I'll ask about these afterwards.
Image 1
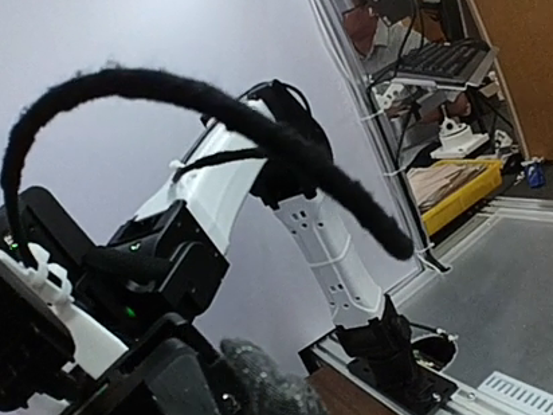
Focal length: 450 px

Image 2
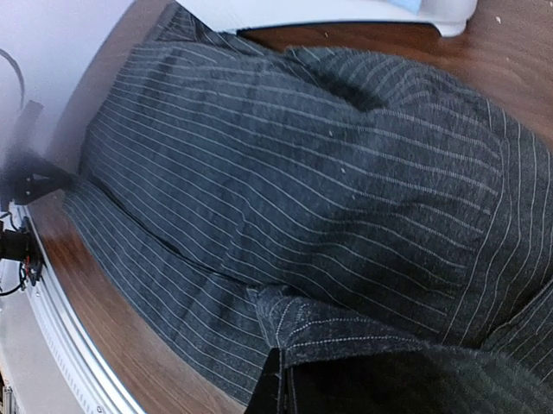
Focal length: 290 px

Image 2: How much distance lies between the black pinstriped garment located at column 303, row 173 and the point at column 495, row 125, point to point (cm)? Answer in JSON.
{"value_cm": 12.8}
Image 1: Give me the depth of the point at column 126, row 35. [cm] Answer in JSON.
{"value_cm": 64.2}
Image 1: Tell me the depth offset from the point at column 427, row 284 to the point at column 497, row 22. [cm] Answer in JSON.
{"value_cm": 162.6}
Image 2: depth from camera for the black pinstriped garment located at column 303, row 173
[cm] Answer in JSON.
{"value_cm": 18.4}
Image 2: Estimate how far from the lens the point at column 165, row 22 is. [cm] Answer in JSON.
{"value_cm": 42.6}
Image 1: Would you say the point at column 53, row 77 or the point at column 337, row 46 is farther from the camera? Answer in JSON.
{"value": "point at column 337, row 46"}
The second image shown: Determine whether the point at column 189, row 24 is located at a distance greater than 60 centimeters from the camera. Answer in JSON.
{"value": false}
